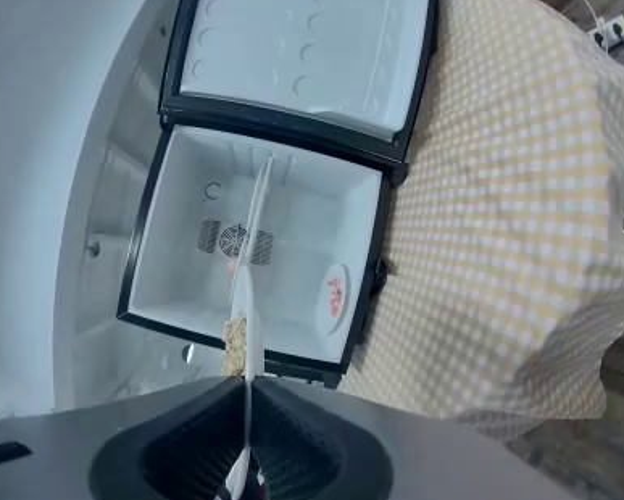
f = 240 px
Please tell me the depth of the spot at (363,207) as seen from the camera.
52 centimetres
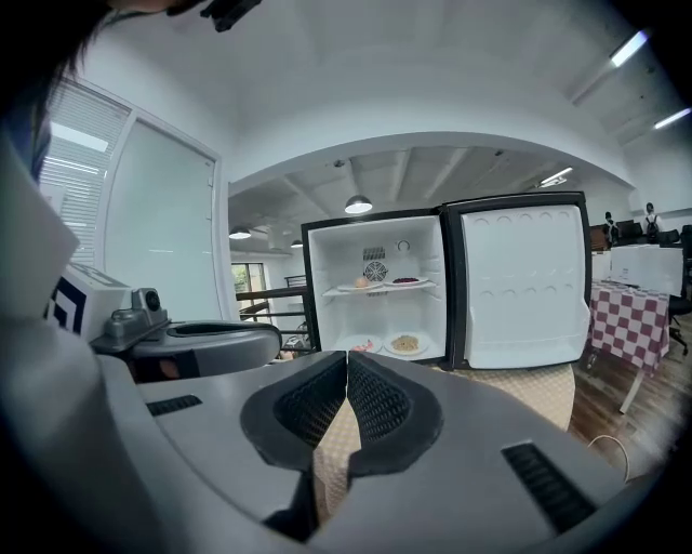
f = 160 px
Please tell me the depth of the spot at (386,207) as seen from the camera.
456 centimetres
